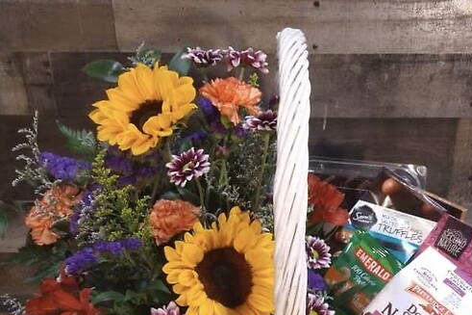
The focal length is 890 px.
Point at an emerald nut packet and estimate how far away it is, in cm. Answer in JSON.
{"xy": [360, 273], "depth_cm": 97.1}
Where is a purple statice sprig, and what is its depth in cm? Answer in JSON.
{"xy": [96, 253], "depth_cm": 82.4}
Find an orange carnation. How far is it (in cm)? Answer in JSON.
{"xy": [232, 96], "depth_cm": 81.7}
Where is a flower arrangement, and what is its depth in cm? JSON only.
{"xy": [174, 235], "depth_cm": 85.0}
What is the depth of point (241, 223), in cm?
83.0
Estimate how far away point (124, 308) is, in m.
0.844
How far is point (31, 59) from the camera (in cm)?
113.2
